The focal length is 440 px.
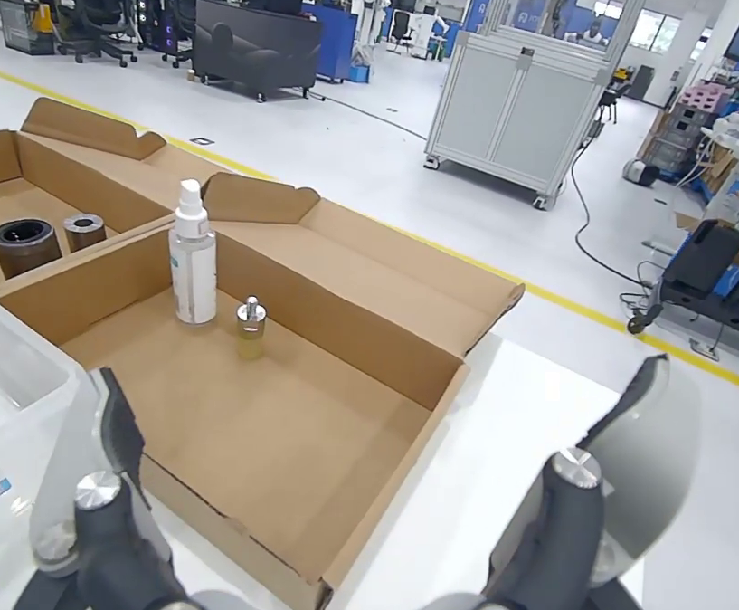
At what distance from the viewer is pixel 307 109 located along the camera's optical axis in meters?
3.889

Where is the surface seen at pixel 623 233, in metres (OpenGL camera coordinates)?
(1.664, 0.474, -2.919)

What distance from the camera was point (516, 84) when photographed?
2.839 metres

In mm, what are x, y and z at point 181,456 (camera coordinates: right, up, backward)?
(-147, -116, -318)

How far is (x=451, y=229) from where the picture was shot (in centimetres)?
237.2

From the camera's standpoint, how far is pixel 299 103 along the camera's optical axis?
398.8 cm

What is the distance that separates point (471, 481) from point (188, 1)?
195.49 inches

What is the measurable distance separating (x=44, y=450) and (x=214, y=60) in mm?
4193

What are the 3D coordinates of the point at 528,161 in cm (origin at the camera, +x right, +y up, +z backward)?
(102.8, 94.9, -295.1)

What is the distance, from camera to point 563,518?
0.247 feet

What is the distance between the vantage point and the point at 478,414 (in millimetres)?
427

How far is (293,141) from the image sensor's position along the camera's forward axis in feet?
9.920

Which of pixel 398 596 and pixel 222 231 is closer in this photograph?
pixel 398 596

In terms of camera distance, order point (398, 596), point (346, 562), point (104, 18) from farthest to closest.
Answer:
point (104, 18) > point (398, 596) > point (346, 562)

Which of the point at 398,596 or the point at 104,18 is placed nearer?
the point at 398,596

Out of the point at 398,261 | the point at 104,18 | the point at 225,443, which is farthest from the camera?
the point at 104,18

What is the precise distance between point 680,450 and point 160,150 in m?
0.860

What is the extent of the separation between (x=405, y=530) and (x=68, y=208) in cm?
56.5

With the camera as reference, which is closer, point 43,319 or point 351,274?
point 43,319

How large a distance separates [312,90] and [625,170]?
324.7 centimetres

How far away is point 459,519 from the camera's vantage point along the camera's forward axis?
33.0 cm

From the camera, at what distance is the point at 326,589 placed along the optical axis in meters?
0.218

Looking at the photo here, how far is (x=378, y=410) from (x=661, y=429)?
1.074 ft
